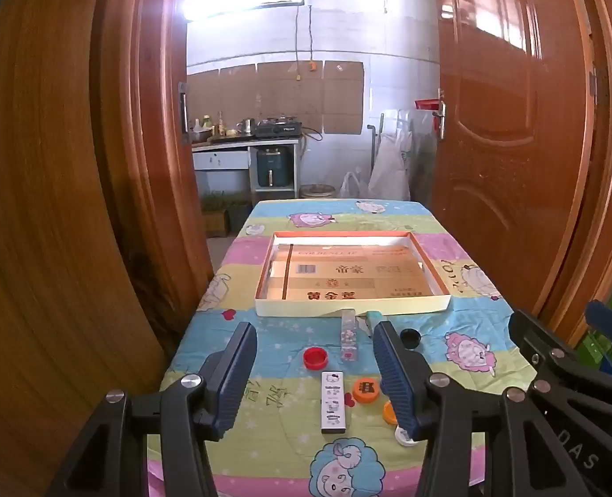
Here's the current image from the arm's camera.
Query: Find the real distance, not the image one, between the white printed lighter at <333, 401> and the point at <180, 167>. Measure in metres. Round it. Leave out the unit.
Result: 0.37
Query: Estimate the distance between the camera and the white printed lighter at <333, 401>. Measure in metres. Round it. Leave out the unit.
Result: 0.26
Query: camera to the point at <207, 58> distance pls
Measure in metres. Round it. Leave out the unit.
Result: 1.87
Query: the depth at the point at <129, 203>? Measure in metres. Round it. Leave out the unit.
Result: 0.30
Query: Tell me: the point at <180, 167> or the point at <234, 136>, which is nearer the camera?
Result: point at <180, 167>
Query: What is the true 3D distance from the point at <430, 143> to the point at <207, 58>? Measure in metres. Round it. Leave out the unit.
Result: 2.01
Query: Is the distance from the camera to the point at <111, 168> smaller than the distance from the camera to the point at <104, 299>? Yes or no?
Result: No
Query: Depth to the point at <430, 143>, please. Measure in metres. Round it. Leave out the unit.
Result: 1.65
